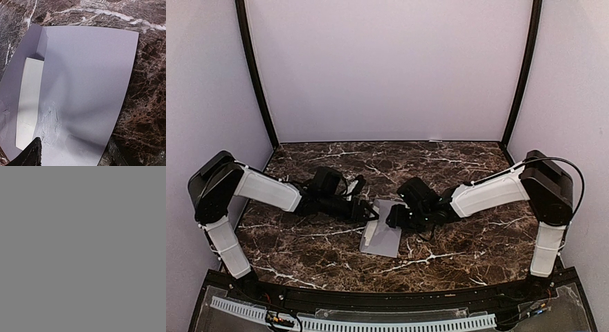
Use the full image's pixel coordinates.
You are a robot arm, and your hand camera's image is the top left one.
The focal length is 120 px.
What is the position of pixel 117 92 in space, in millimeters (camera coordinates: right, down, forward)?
(28, 8, 93)

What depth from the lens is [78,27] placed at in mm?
111

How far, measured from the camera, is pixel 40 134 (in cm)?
12.5

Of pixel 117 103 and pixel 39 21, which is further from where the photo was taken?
pixel 39 21

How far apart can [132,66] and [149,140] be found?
64 millimetres

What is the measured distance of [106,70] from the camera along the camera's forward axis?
3.84 inches

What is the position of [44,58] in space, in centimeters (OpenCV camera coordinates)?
(-4.2, -2.7, 12.3)

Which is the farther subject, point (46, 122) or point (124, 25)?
point (46, 122)

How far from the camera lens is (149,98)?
0.277 feet

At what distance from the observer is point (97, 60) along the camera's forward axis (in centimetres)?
10.1

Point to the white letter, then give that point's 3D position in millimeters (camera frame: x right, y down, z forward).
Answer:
[29, 100], at (-62, 21, 129)

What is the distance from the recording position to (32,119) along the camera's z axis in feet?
0.423

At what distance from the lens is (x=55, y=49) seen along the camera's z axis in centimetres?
11.9

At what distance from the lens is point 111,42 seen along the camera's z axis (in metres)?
0.096

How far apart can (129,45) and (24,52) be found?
11.1 cm

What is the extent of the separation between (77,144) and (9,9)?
0.272m

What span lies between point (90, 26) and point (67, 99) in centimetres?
7.3
